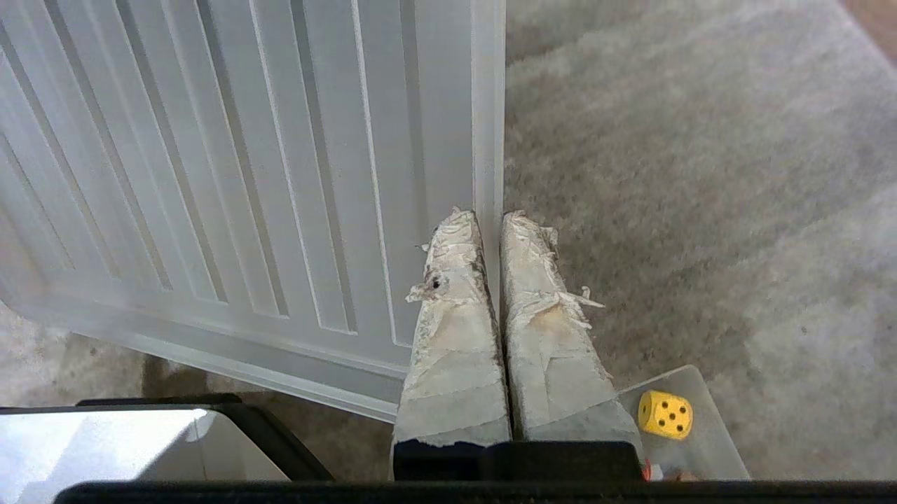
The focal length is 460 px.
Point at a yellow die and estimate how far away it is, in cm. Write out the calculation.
Pixel: (664, 408)
Endpoints: (660, 435), (670, 394)
Size in the image = √((670 - 660)² + (435 - 394)²) = 42 px
Physical size ≈ 5.1 cm
Depth = focal length · physical size / size in the image = 460 · 5.1 / 42 = 55.9 cm
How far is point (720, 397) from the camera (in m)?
0.61
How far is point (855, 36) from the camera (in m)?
0.75
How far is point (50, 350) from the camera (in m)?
0.67
